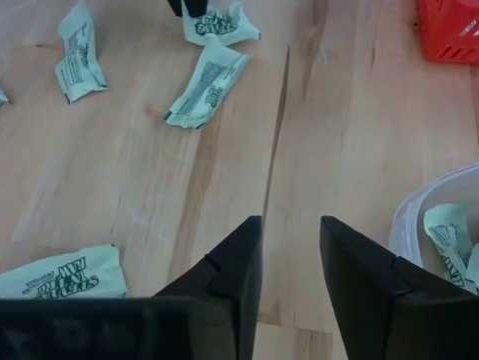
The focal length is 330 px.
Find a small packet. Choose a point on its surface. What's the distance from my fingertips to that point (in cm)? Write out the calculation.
Where the fingertips would meet: at (298, 234), depth ≈ 10.9 cm
Small packet: at (82, 274), depth ≈ 16.2 cm
Ahead = object depth - fingertip depth = 16.2 - 10.9 = 5.3 cm
Right of the fingertips ≈ -10.3 cm
Down from the fingertips ≈ 3.0 cm
Straight-line distance = √(ahead² + right² + down²) = √(5.3² + (-10.3)² + 3.0²) = 12.0 cm
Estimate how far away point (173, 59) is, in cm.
20.9
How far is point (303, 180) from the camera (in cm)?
18.3
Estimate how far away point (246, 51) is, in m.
0.211
